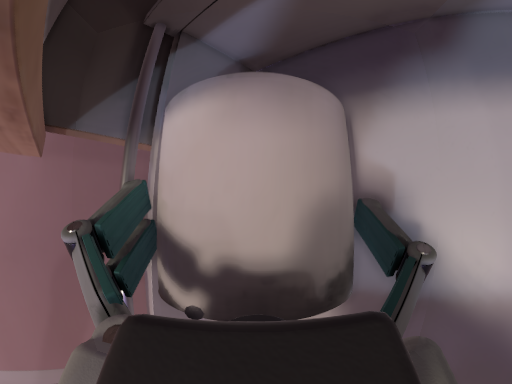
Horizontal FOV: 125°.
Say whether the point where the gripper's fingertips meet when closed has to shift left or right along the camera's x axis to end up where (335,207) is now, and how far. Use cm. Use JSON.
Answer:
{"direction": "right", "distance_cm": 3.3}

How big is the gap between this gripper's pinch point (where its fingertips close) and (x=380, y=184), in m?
0.084

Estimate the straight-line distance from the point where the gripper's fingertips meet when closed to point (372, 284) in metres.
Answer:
0.092

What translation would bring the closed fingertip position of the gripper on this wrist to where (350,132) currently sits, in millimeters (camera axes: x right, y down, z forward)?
(69, -55, 24)

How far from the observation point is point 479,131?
0.307 ft

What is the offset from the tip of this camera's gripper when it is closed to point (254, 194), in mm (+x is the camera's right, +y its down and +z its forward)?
(0, -11, -51)

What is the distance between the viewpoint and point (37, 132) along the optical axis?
0.260 ft

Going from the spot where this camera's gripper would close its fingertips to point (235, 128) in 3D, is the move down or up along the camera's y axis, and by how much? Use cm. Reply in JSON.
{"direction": "up", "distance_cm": 3.6}

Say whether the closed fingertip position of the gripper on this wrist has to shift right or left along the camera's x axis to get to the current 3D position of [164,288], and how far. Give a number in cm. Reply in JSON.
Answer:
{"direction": "left", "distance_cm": 4.0}

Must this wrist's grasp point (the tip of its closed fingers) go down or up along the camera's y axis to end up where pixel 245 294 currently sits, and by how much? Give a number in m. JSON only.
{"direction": "down", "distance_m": 0.023}

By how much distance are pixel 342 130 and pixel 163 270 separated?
0.105 m

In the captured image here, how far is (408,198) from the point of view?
12.5cm

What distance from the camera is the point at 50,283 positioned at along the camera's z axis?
35.8 cm

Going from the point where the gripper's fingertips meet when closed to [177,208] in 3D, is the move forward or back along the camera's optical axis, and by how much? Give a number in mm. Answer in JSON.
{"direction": "back", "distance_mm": 42}

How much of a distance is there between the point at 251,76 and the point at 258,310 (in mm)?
89

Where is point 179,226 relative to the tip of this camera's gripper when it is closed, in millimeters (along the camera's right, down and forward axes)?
(-29, 1, -44)

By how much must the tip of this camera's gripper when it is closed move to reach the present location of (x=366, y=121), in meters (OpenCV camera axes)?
(0.079, -0.062, 0.016)

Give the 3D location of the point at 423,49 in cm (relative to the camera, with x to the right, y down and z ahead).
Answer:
(12.0, -10.2, 11.6)

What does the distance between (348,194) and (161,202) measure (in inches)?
3.37

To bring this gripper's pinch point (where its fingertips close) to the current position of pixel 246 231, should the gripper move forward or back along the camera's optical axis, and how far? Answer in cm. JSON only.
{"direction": "back", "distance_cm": 5.3}
